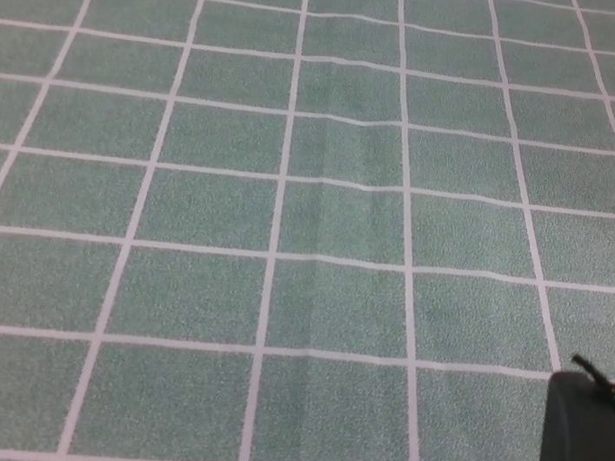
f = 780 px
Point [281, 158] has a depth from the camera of 294 millimeters.
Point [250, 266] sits 255 millimeters from the camera.
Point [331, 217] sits 275 millimeters from the camera.
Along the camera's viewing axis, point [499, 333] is 247 millimeters out.
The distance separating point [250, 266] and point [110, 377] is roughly 57 millimeters.
